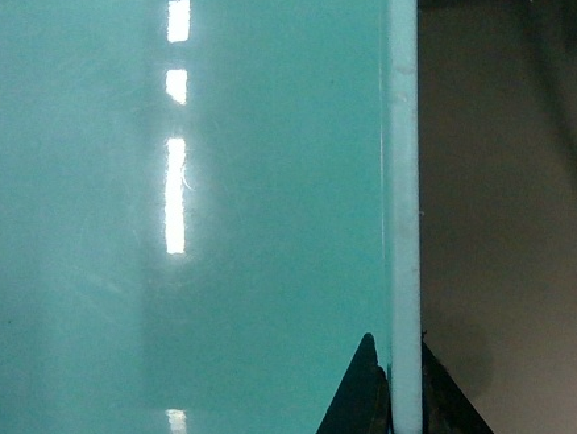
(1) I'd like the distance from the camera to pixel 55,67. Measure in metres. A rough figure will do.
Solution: Looks like 0.20m.
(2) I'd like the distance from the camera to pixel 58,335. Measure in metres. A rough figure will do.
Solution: Looks like 0.19m.
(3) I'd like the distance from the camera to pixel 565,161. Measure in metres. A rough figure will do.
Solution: Looks like 0.92m.
